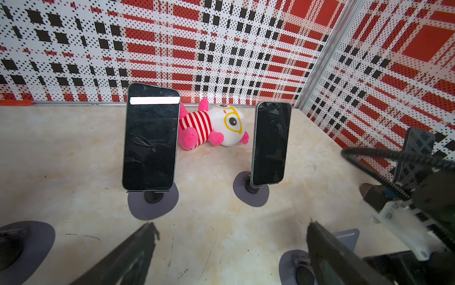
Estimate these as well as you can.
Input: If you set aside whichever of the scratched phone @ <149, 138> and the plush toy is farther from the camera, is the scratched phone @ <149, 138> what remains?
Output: yes
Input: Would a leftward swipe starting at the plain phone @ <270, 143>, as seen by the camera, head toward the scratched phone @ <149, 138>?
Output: yes
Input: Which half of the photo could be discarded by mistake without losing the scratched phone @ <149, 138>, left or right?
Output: right
